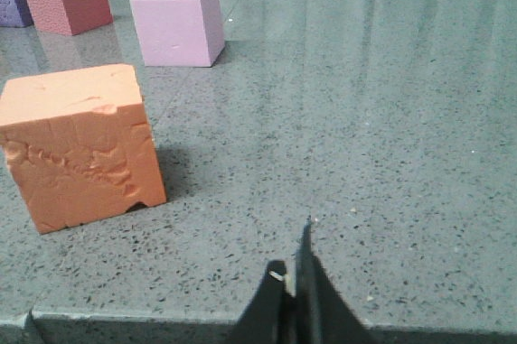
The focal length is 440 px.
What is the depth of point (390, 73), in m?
0.383
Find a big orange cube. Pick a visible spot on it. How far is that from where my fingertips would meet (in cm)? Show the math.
Where the fingertips would meet: at (297, 293), depth ≈ 11.7 cm
Big orange cube: at (82, 144), depth ≈ 20.6 cm
Forward = object depth - fingertip depth = 20.6 - 11.7 = 8.9 cm
Right of the fingertips ≈ -9.7 cm
Down from the fingertips ≈ -4.4 cm
Total distance = sqrt(forward^2 + right^2 + down^2) = sqrt(8.9^2 + (-9.7)^2 + (-4.4)^2) = 13.9 cm
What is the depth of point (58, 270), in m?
0.201
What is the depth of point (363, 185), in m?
0.246
